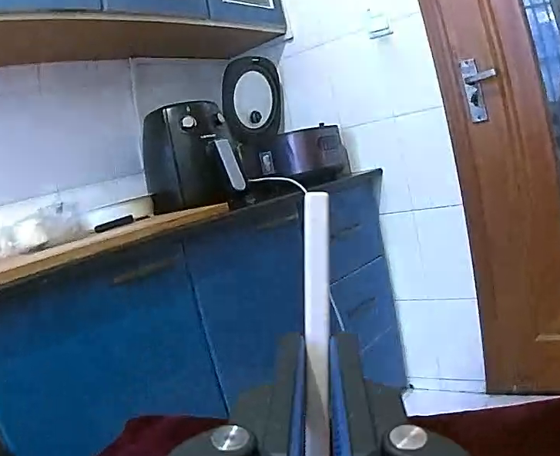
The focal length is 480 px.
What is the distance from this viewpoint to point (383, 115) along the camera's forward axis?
56.64 inches

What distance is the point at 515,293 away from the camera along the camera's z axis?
1.267 m

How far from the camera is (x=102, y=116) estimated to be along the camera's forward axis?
134.5 centimetres

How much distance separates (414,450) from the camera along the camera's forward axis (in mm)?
75

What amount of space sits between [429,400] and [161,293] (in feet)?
3.557

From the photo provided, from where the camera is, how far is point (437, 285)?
146.0cm

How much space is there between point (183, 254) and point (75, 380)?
32.9cm

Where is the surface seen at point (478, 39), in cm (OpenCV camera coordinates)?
(55.1, -53.0, 116.7)

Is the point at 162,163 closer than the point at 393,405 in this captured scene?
No

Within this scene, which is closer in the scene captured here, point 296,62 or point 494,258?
point 494,258

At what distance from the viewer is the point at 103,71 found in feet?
4.426

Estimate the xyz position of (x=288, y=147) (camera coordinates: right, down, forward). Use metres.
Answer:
(0.024, -0.236, 1.385)

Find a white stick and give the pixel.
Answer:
[317,278]

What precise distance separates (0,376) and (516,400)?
1403 millimetres

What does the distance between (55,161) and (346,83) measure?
93.9cm

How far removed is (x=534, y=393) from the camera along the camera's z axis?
1.275m

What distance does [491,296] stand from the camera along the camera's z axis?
4.325ft

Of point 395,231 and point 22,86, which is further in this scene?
point 395,231
